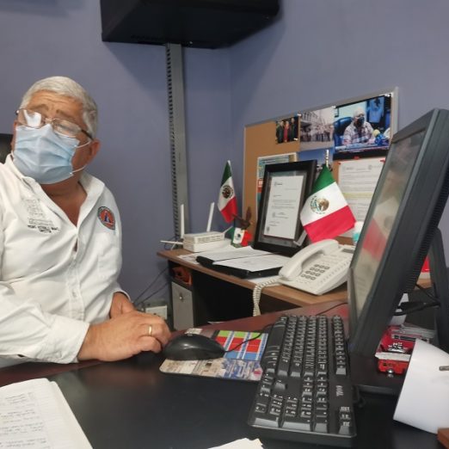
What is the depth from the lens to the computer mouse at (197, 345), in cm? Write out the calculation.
Edges: (162, 349), (224, 349)
Real span across the view ~ 12.0 cm
Apparent span = 224 - 162 = 62 px
Focal length ~ 450 px
Distance from the camera = focal length * real span / apparent span = 450 * 12.0 / 62 = 87.1 cm
